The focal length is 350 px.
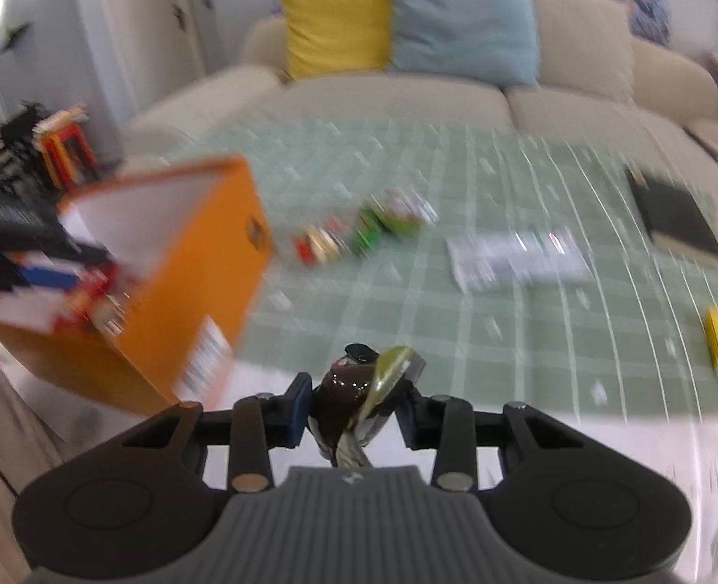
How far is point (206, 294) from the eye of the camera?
0.799 ft

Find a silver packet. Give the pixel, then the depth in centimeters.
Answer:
(516,255), 31.1 centimeters

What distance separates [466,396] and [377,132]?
508mm

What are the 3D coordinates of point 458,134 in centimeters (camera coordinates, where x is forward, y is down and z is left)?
(56.0, -28.0, -17.6)

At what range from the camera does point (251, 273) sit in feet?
1.038

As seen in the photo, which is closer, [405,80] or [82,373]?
[82,373]

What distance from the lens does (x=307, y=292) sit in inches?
12.70

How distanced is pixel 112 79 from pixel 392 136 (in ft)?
7.150

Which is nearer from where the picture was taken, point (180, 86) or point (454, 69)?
point (454, 69)

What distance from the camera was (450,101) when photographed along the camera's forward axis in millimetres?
681

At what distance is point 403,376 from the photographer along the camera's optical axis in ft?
0.370

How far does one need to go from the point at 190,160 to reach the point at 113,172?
1.911 m

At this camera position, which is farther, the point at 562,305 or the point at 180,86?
the point at 180,86

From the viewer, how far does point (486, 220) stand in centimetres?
37.2

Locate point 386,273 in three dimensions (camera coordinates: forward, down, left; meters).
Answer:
(0.329, -0.018, -0.026)

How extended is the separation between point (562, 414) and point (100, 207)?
21.01 inches

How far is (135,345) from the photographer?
0.169 m

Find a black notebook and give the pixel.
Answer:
(676, 213)

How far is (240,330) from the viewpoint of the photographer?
297mm

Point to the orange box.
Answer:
(201, 274)
